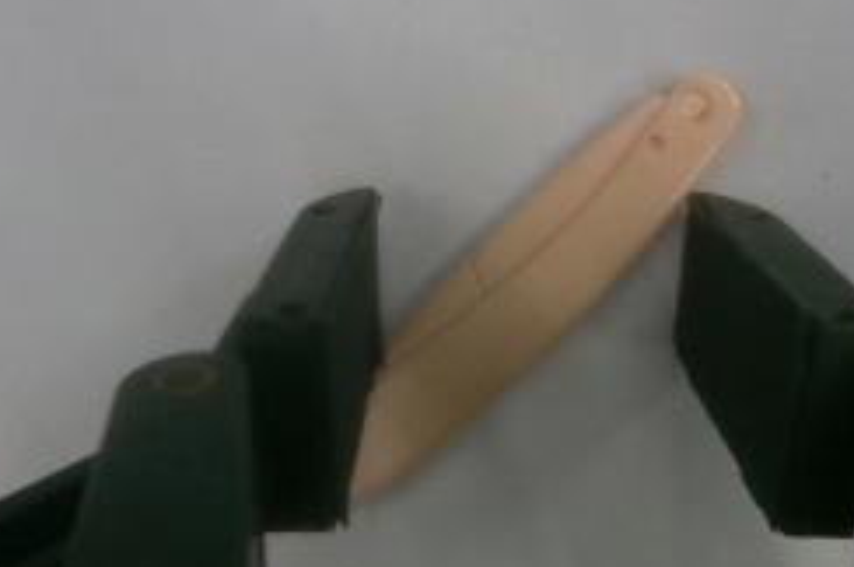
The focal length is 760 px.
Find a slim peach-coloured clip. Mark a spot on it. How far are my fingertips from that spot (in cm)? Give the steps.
Where the fingertips would meet: at (520, 240), depth ≈ 11.2 cm
Slim peach-coloured clip: at (526, 285), depth ≈ 10.3 cm
Ahead = object depth − fingertip depth = 10.3 − 11.2 = -0.9 cm
Right of the fingertips ≈ 0.0 cm
Down from the fingertips ≈ 0.6 cm
Distance = √(ahead² + right² + down²) = √((-0.9)² + 0.0² + 0.6²) = 1.1 cm
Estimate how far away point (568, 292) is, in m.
0.103
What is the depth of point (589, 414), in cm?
11.0
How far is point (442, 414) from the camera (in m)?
0.104
